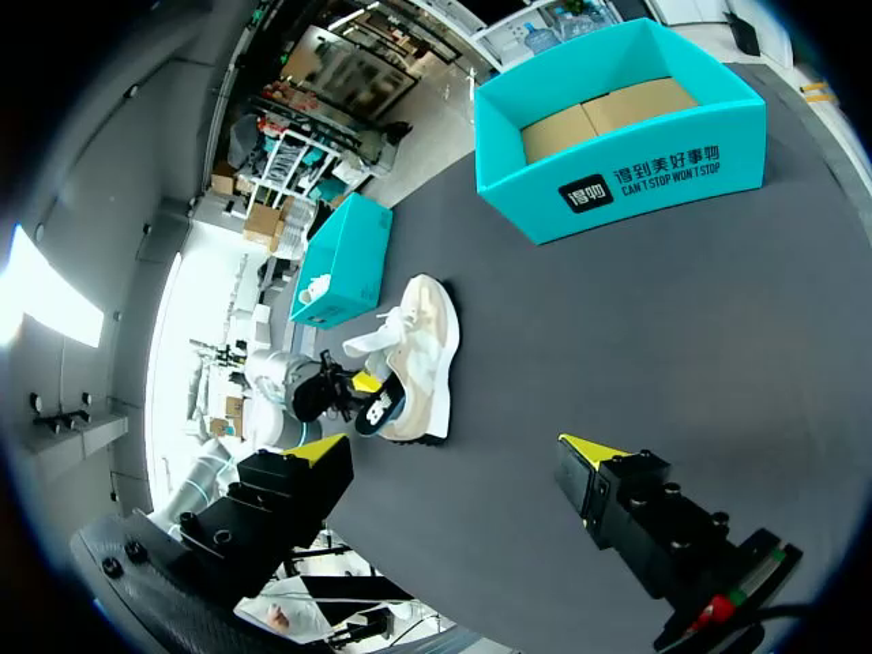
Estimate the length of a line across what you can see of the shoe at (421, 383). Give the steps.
Real span ≈ 22.3 cm
Edge pixels: (391, 309), (444, 437)
Span in pixels = √((444 - 391)² + (437 - 309)²) = 139 px
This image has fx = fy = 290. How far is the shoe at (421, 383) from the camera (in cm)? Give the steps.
Distance = focal length · real span / span in pixels = 290 · 22.3 / 139 = 46.5 cm
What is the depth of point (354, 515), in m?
0.599
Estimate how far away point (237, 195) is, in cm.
357.2
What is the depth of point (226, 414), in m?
3.246
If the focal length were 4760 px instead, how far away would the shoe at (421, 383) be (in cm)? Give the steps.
Distance = focal length · real span / span in pixels = 4760 · 22.3 / 139 = 763.7 cm
